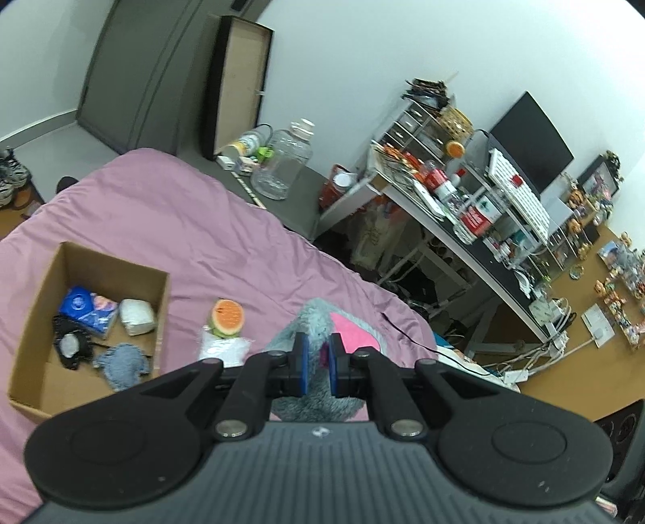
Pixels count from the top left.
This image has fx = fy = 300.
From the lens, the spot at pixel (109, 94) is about 97 centimeters away.
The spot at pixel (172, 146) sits 66 centimeters from the camera.
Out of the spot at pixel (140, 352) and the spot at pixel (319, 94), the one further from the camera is the spot at pixel (319, 94).
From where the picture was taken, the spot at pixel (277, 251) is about 60 centimeters away.
